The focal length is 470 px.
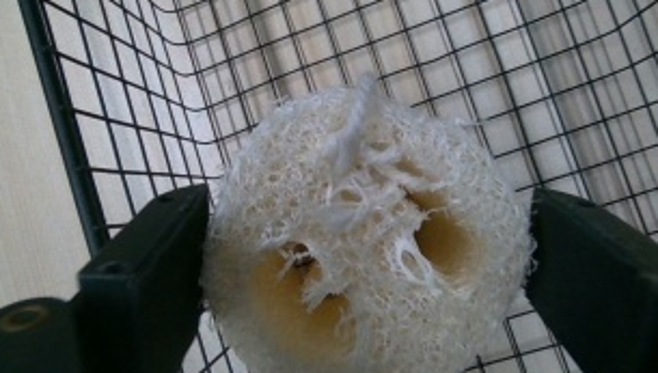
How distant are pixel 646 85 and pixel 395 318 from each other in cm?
13.6

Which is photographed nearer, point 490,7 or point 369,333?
point 369,333

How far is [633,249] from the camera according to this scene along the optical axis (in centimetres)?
7.0

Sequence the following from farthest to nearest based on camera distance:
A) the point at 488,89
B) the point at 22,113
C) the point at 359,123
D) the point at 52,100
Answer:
the point at 22,113, the point at 488,89, the point at 52,100, the point at 359,123

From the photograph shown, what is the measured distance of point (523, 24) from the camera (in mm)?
161

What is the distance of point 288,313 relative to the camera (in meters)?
0.078

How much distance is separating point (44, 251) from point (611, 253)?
191 mm

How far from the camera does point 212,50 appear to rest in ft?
0.574

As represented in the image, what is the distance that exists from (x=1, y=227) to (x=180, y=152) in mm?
81

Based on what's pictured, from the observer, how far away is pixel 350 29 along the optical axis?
16.8 cm

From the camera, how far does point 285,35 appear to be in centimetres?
17.2

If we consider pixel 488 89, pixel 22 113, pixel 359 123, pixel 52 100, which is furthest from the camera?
pixel 22 113

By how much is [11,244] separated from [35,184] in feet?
0.086

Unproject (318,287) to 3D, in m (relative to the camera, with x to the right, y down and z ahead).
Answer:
(-0.002, 0.016, 0.076)

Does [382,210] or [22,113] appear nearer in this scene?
[382,210]

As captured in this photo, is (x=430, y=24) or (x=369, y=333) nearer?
(x=369, y=333)

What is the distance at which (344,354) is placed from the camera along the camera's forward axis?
77 mm

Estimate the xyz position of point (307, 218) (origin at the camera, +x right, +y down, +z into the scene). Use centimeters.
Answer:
(-0.3, 0.5, 7.2)

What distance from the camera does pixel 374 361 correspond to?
77mm

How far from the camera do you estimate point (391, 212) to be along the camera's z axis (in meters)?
0.072

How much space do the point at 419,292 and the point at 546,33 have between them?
126 millimetres

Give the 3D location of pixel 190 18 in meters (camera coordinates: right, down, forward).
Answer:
(-0.053, -0.064, 0.176)

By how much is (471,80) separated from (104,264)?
136 millimetres
